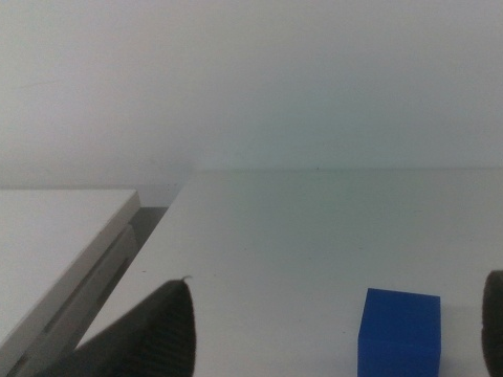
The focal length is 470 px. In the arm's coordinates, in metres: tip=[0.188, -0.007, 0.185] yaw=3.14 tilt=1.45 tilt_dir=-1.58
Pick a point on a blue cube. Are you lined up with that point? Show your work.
Blue cube: pixel (400, 326)
Where the gripper would land if it went straight down: below the image
Gap right in the image ≈ 0.049 m
Gap up in the image ≈ 0.132 m
Image right, in the arm's axes = (cos(yaw), sin(yaw)) = (cos(3.14), sin(3.14)) = (-1.000, 0.002)
Image up, in the arm's axes = (-sin(yaw), cos(yaw)) = (-0.002, -1.000)
Move = gap right · image right + gap up · image up = 0.049 · (-1.000, 0.002) + 0.132 · (-0.002, -1.000) = (-0.049, -0.132) m
Goal = tip + move = (0.188, -0.007) + (-0.049, -0.132) = (0.139, -0.139) m
Distance to move = √((-0.049)² + (-0.132)²) = 0.141 m
Lined up (within 0.02 m)? 0.141 ≥ 0.02, so no
